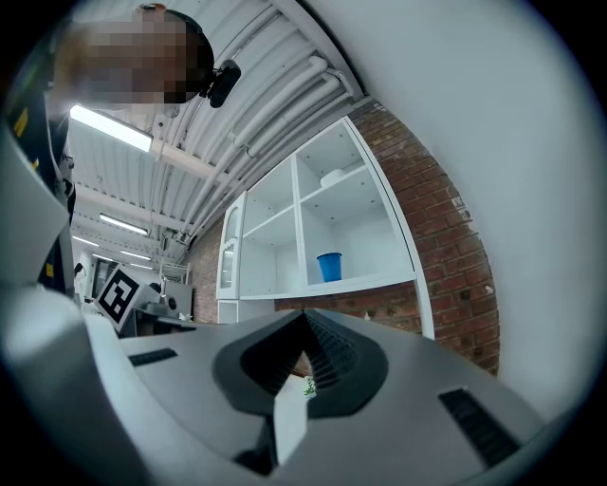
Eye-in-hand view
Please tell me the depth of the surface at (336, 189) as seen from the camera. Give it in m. approximately 0.458 m
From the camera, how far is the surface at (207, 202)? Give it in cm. approximately 208.2 cm
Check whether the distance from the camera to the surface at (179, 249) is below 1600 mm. no
